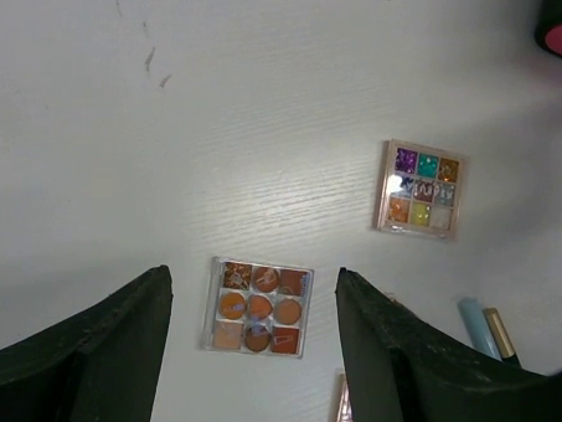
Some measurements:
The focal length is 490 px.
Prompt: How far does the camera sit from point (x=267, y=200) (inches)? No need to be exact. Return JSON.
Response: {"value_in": 14}

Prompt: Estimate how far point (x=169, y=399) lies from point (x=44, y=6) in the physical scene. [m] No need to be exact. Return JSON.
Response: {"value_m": 0.27}

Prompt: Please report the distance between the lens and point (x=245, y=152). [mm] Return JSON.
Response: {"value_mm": 346}

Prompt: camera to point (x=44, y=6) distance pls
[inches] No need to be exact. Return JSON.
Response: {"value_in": 12}

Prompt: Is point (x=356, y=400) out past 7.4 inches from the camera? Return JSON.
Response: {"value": false}

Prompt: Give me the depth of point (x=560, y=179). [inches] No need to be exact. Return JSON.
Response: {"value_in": 17}

